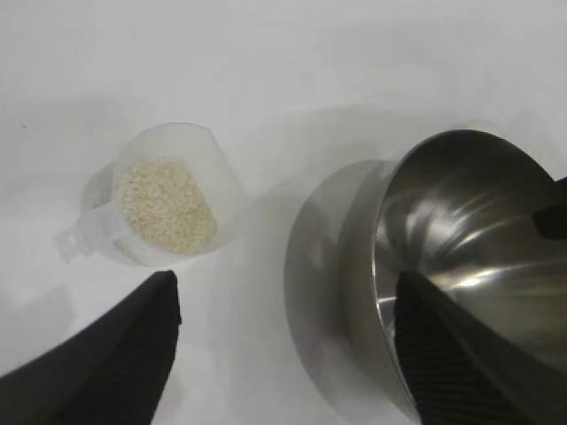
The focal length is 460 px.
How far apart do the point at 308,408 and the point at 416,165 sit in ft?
0.610

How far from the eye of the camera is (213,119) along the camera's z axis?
1.102ft

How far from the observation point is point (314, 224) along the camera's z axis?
352 mm

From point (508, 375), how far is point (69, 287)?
249 mm

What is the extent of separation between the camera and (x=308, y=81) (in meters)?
0.388

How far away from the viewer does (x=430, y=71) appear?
0.464m

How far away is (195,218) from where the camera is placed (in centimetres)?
26.7

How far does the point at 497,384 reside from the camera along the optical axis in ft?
0.237

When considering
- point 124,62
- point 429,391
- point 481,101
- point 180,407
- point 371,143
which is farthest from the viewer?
point 481,101

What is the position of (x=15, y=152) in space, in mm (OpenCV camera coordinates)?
(-160, -28, 269)

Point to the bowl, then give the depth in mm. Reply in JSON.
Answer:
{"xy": [443, 266], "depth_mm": 386}

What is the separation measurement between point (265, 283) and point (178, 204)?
0.092 m

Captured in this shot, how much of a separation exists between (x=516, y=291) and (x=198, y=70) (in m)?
0.295

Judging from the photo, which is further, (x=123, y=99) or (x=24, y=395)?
(x=123, y=99)

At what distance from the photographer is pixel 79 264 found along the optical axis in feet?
0.883

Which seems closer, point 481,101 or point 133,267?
point 133,267

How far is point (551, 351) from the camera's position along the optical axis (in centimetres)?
32.3

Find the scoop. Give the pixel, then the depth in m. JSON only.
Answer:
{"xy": [164, 207], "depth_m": 0.260}

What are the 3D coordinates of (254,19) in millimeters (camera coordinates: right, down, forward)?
(-29, -149, 378)
